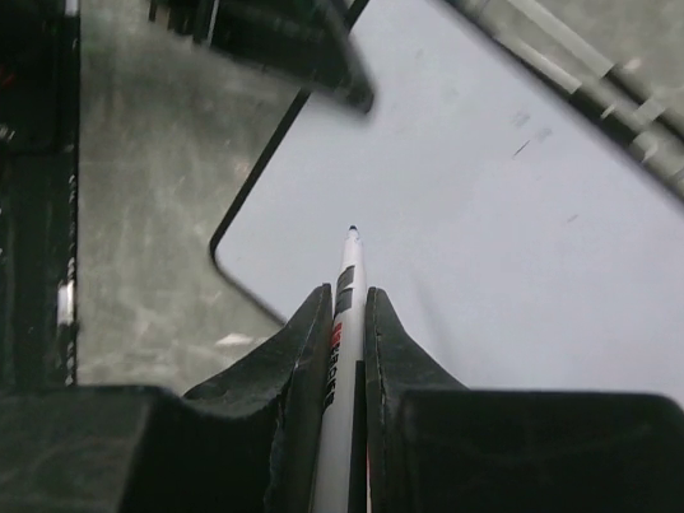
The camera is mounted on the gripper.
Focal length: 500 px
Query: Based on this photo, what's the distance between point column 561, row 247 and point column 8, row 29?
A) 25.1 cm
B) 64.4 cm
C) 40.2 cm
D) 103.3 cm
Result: C
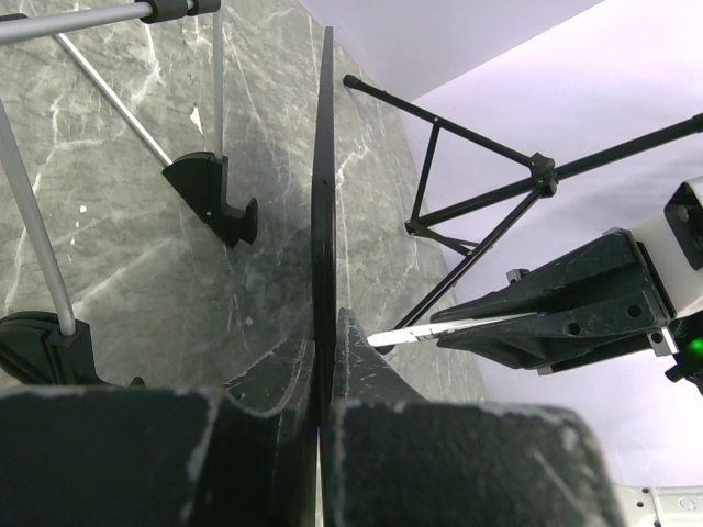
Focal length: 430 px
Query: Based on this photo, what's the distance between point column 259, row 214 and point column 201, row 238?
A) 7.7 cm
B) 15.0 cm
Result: A
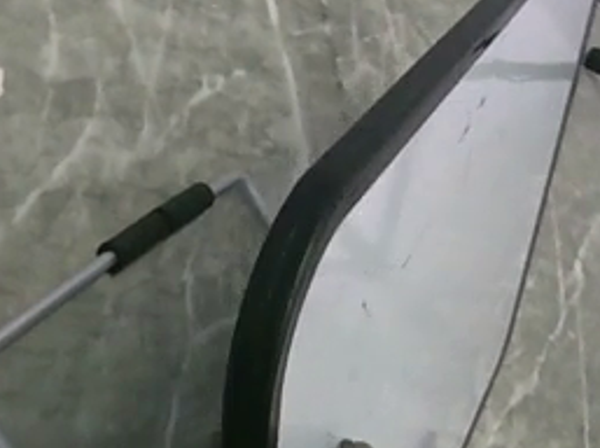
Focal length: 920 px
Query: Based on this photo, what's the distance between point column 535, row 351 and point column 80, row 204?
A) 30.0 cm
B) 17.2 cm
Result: A
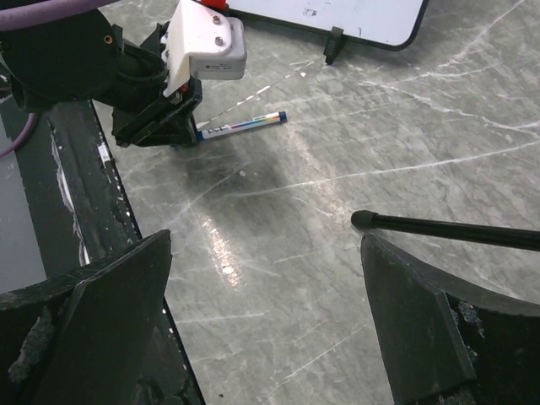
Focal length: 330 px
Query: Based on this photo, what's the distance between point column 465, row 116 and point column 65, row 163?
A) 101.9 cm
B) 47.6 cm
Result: B
